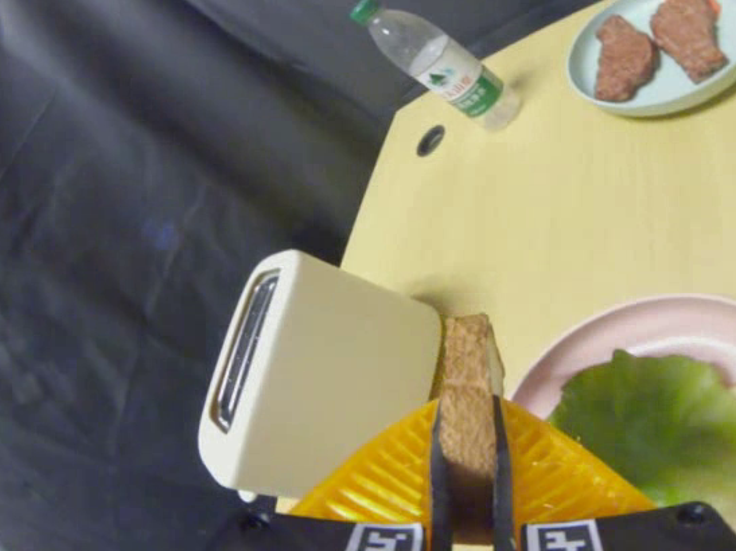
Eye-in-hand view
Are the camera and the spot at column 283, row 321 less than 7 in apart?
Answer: no
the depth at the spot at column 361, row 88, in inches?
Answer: 31.6 in
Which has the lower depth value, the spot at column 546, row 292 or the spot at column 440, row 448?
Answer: the spot at column 440, row 448
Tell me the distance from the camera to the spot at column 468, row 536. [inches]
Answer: 3.7 in
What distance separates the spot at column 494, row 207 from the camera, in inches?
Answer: 16.7 in
